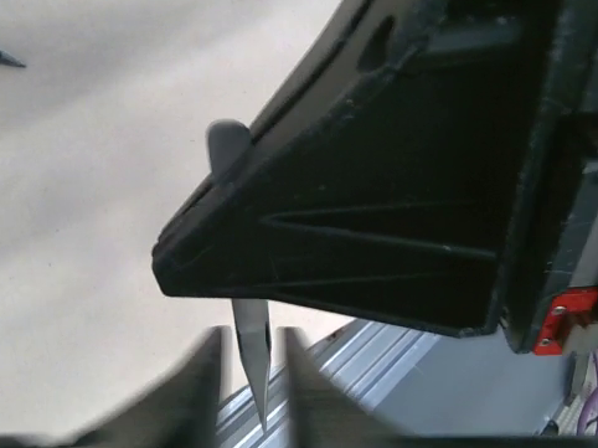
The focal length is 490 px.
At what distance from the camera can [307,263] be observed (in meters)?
0.111

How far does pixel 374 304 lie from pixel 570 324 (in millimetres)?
39

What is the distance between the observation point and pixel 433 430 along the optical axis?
1.725 feet

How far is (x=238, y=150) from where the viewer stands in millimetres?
106

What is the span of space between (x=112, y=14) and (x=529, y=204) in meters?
0.184

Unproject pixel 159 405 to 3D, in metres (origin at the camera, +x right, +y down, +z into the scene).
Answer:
(-0.025, 0.033, 0.084)

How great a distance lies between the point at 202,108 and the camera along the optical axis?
0.239 m

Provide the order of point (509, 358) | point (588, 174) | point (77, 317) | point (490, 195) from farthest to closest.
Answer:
point (509, 358) → point (77, 317) → point (490, 195) → point (588, 174)

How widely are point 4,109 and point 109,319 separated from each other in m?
0.104

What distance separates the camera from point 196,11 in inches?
8.89

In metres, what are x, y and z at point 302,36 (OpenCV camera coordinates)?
(0.001, -0.103, 0.272)

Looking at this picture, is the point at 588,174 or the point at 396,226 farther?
the point at 396,226

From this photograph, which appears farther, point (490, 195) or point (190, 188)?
point (190, 188)

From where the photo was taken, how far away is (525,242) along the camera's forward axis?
0.089 meters

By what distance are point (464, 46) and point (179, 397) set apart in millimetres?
76

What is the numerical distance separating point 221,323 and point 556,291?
0.715 feet

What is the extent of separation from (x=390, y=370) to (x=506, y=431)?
404mm

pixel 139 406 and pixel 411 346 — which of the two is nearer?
pixel 139 406

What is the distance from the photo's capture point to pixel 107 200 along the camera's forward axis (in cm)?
21.6

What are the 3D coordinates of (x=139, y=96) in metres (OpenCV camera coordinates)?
(-0.071, -0.057, 0.216)

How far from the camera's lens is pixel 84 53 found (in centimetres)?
19.6

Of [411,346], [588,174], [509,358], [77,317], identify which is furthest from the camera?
[509,358]

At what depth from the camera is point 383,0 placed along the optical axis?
7.7 centimetres
